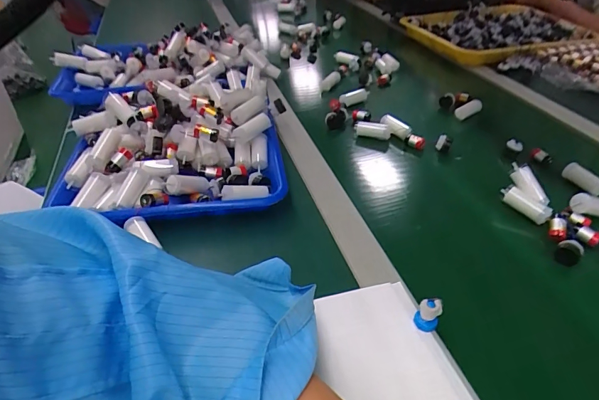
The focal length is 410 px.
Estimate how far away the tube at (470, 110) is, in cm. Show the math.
Edge pixels: (455, 117), (482, 102)
Real size ≈ 5.0 cm
Apparent size = √((482 − 455)² + (117 − 102)²) = 31 px
Distance = focal length × real size ÷ apparent size = 410 × 5.0 ÷ 31 = 66.1 cm
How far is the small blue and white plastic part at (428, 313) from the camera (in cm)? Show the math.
Edge pixels: (428, 298), (428, 332)
Real size ≈ 2.8 cm
Apparent size = 332 − 298 = 34 px
Distance = focal length × real size ÷ apparent size = 410 × 2.8 ÷ 34 = 33.8 cm
